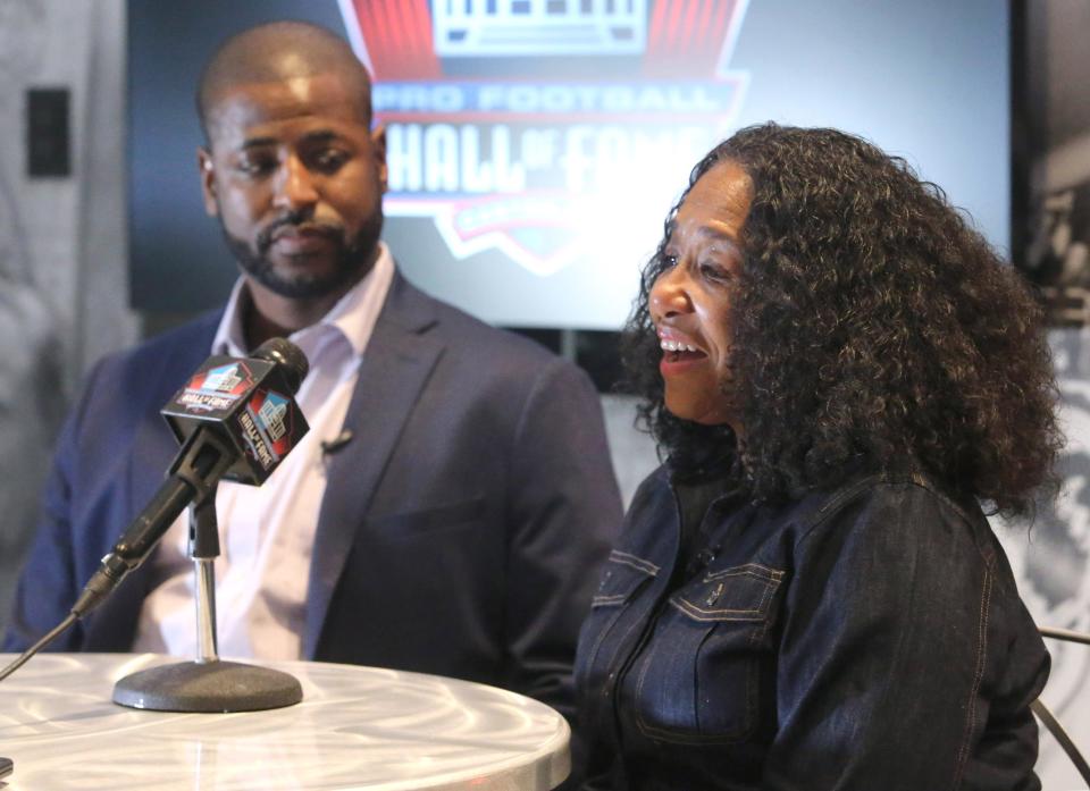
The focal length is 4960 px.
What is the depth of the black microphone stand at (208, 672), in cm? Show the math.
Edges: (212, 490), (212, 714)
Actual size across the line of sight ≈ 16.8 cm
Size in the image = 714 - 490 = 224 px
Distance from the camera = focal length * actual size / size in the image = 4960 * 16.8 / 224 = 372.0 cm
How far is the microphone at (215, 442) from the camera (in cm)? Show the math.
Edges: (71, 610), (307, 374)
Actual size across the line of sight ≈ 24.7 cm
Size in the image = sqrt((307 - 71)^2 + (610 - 374)^2) = 334 px
Distance from the camera = focal length * actual size / size in the image = 4960 * 24.7 / 334 = 366.8 cm
